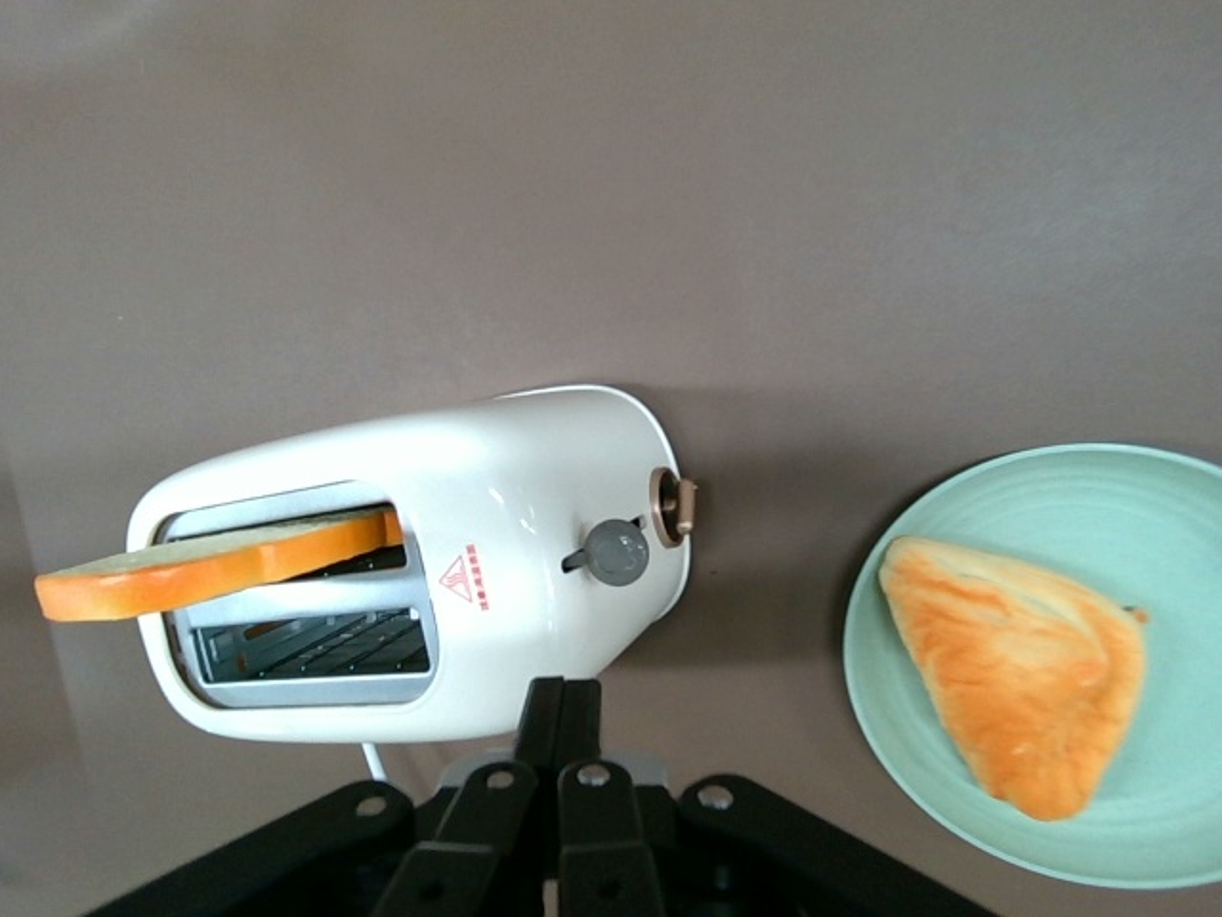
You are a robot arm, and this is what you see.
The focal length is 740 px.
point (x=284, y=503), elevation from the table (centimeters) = 16
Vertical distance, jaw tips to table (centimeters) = 25
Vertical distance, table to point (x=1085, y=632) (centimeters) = 4
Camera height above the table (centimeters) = 38
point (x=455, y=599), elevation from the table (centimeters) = 16
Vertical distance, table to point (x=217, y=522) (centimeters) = 15
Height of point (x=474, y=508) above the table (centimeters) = 16
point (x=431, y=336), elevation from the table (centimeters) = 0
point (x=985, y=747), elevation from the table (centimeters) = 4
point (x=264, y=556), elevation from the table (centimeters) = 19
